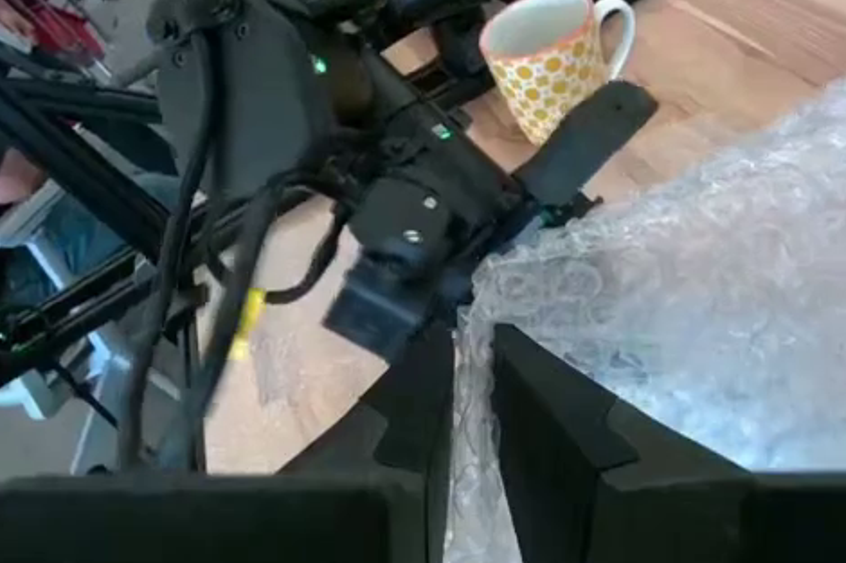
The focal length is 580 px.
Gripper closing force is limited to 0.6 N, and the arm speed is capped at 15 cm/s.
Q: How should I move, left or right, to get my gripper in line with the yellow mug located at [553, 60]? Reply in plain English.
A: To line up with the yellow mug located at [553, 60], the gripper must shift right.
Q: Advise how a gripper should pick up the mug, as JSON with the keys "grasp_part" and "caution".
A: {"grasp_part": "handle or rim", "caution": "Grip gently and keep it upright so that it doesn't chip or spill."}
Q: Determine the axial distance between the fingertips and the yellow mug located at [553, 60]. Reply in plain English.
A: For the fingertips to be even with the yellow mug located at [553, 60], the arm must advance 321 mm.
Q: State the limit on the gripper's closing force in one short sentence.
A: The gripper's closing force is limited to 0.6 N.
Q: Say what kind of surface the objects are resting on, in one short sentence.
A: They are resting on a light wooden tabletop.
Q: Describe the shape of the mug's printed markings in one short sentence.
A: The markings are rounded, dot-like spots.
